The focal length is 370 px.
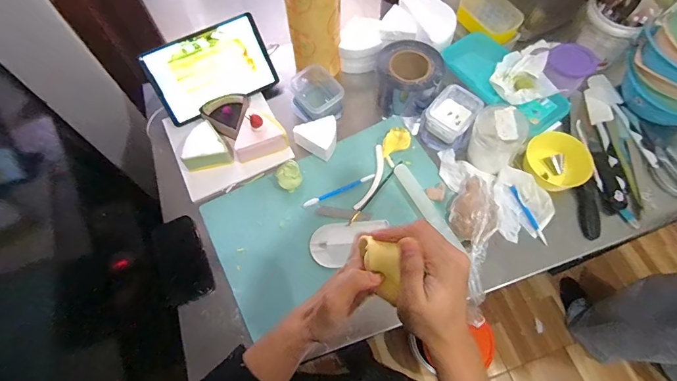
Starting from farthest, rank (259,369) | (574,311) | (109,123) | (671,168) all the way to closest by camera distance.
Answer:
(574,311), (109,123), (671,168), (259,369)

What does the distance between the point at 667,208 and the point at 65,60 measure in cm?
122.1

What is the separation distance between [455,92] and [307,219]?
1.268ft

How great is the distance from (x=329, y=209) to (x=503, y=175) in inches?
12.79

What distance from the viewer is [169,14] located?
6.071 feet

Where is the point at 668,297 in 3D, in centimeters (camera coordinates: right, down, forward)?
(75.0, 24.4, 84.5)

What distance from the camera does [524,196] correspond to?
2.231 feet

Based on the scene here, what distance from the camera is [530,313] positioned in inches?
51.07

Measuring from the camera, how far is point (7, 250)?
66.0 cm

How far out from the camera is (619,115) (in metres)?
0.737

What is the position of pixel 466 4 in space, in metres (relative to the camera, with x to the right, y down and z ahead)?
(0.282, -0.407, 0.816)

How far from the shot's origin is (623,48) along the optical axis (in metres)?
0.752

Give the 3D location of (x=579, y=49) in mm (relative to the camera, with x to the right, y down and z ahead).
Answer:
(452, -264, 698)

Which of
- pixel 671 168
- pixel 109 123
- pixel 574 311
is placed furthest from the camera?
pixel 574 311

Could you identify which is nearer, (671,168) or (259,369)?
(259,369)

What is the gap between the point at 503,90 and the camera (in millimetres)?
700

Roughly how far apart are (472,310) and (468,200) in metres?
0.191

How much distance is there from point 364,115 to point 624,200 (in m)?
0.535

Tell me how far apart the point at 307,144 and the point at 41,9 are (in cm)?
54.7

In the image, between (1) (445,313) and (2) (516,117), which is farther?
(2) (516,117)

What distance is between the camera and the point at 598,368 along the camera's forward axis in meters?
1.275

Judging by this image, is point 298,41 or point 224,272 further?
point 298,41

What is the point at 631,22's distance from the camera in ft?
2.368
